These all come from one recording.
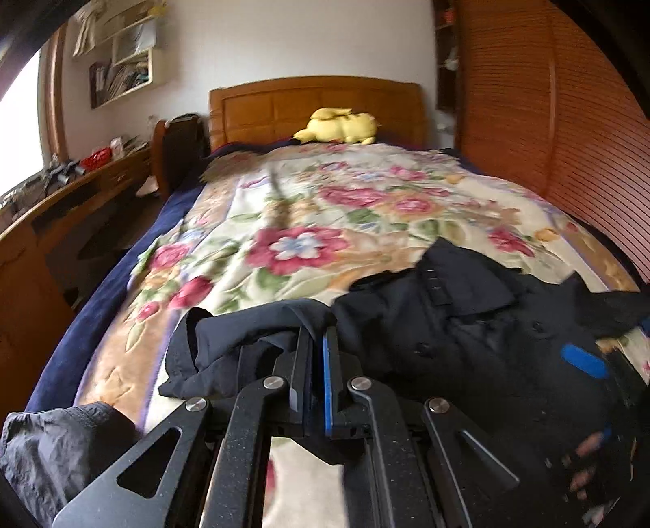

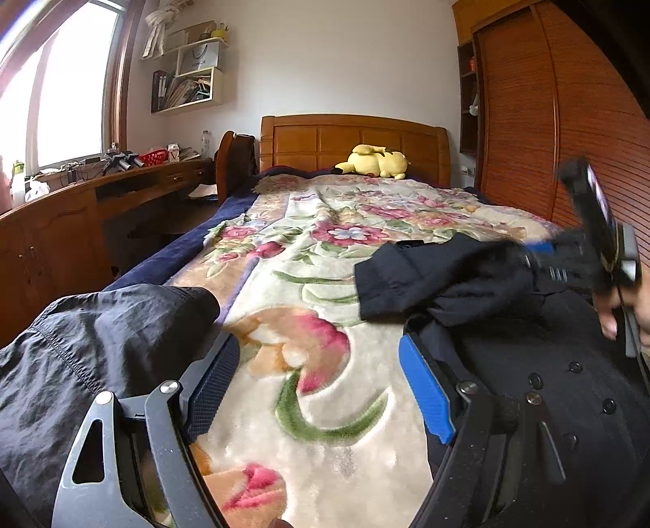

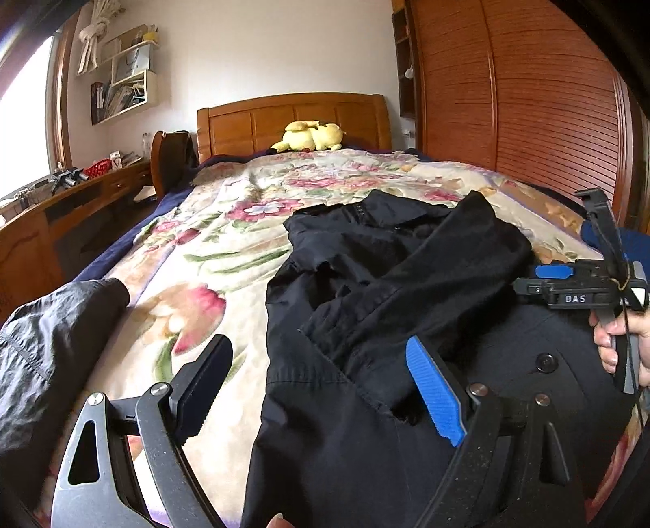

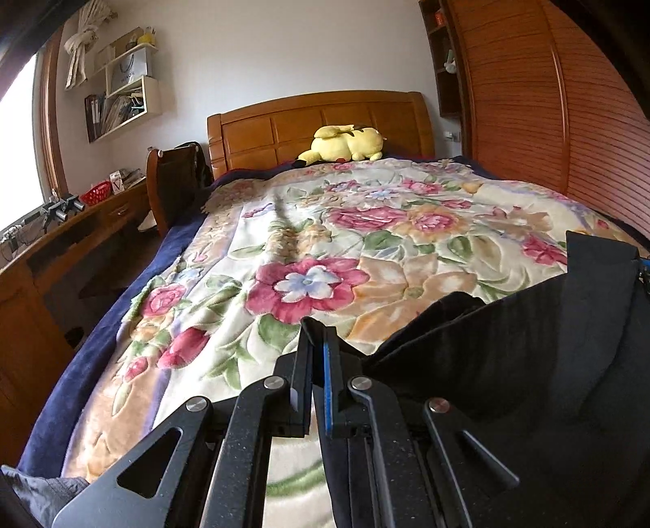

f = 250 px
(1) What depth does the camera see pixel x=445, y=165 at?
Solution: 115.0 centimetres
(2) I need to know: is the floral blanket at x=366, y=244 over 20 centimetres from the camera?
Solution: yes
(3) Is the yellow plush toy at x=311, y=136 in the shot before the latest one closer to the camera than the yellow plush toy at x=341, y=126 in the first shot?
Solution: no
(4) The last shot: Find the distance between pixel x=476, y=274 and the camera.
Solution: 37.0 centimetres
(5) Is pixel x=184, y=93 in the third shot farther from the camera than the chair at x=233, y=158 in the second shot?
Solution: yes
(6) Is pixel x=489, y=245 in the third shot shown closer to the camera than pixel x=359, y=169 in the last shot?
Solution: yes
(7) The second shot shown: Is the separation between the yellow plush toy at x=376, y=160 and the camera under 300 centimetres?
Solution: yes
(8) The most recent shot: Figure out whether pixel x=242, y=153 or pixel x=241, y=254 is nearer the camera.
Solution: pixel x=241, y=254
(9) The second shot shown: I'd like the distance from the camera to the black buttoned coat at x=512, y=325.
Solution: 26.9 centimetres
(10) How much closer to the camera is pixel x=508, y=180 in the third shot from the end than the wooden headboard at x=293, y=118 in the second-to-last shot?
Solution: 42.8 centimetres
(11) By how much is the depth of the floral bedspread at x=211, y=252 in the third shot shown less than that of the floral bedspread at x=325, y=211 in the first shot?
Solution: 20.3 centimetres
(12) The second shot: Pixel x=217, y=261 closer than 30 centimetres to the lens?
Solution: no
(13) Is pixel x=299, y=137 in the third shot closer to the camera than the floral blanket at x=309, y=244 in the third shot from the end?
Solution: no
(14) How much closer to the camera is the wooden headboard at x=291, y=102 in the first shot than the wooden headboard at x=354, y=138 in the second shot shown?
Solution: 30.9 centimetres
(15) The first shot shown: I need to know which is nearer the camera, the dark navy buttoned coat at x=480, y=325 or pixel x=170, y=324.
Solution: the dark navy buttoned coat at x=480, y=325
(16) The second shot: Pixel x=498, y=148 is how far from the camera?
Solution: 114.8 centimetres
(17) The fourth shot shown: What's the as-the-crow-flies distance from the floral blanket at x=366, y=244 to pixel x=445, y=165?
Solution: 99.9 centimetres
